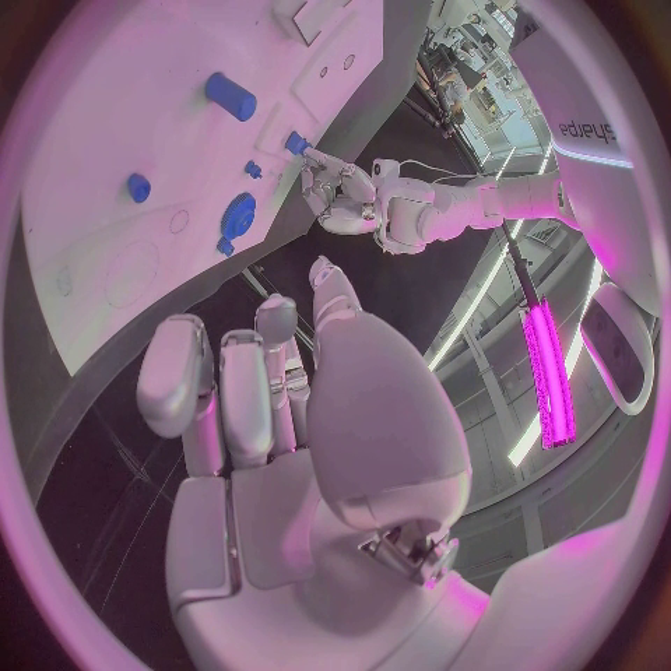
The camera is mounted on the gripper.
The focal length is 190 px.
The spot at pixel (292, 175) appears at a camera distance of 11.9 in.
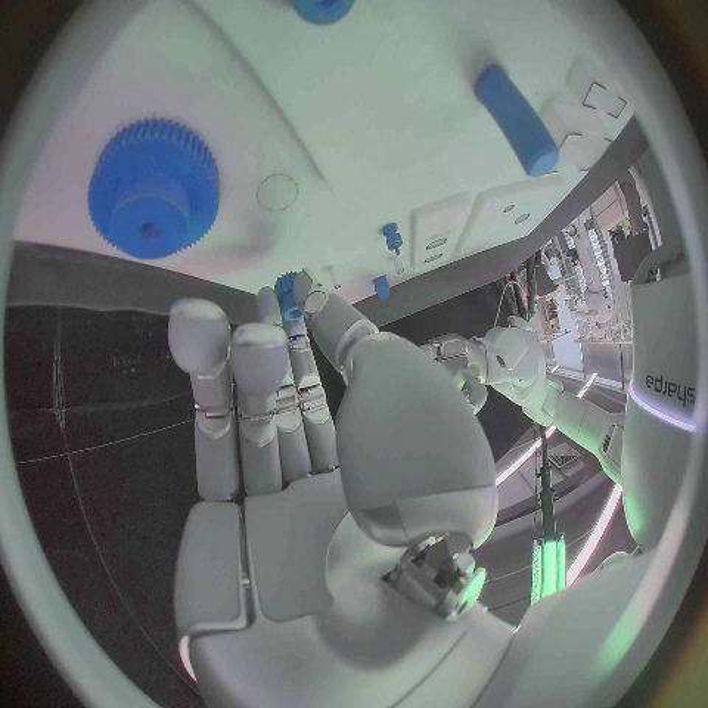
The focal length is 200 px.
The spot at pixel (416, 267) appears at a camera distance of 9.9 in.
